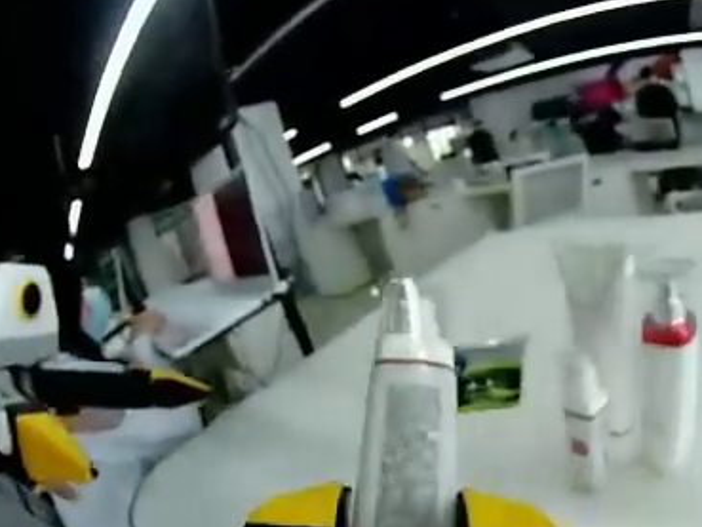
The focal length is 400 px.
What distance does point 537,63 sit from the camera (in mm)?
4110

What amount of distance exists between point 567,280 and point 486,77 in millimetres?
5068

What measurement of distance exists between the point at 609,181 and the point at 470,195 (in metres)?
0.971

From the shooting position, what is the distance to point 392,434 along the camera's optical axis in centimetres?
10.8

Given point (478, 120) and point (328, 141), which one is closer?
point (478, 120)

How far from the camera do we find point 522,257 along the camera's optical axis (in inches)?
34.05

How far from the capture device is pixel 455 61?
458.0cm

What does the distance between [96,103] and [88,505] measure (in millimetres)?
3175

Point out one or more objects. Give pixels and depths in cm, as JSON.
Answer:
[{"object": "green packet", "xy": [491, 377], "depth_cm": 44.8}, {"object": "tall white tube", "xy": [596, 305], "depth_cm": 23.1}, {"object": "red label", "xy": [579, 446], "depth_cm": 22.4}, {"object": "red cap", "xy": [668, 331], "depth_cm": 19.1}]

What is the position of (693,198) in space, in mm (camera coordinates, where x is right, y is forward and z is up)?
(1835, 1598, 421)

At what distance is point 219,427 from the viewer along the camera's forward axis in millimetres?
580

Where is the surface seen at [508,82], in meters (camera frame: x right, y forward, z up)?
(1.867, 4.383, 2.304)

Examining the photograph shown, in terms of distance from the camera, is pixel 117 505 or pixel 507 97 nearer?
pixel 117 505

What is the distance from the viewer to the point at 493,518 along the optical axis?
7.8 cm

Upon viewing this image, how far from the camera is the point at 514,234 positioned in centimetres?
109.8

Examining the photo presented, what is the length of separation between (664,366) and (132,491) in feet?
2.114

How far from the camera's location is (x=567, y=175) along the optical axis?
169.0 cm

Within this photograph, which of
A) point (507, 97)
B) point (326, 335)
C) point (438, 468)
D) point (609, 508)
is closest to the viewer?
point (438, 468)
